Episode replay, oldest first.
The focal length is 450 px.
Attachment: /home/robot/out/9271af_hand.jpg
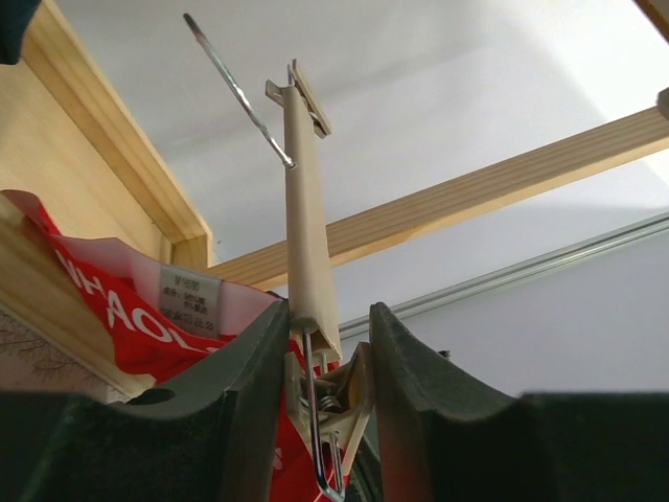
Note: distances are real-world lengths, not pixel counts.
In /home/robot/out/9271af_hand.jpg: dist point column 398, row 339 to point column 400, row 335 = 0.004 metres
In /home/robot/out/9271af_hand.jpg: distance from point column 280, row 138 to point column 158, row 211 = 0.208 metres
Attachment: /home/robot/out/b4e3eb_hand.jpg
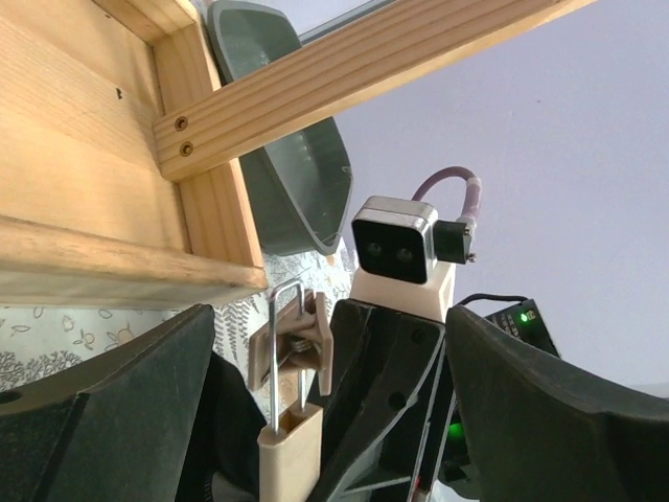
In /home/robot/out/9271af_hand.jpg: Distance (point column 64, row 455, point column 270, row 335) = 0.083 metres
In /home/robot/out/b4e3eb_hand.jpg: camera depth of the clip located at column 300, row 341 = 0.156 metres
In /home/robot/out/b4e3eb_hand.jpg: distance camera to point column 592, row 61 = 0.720 metres
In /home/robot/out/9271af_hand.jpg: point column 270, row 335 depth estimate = 0.115 metres
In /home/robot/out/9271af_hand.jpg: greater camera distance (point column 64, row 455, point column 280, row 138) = point column 280, row 138
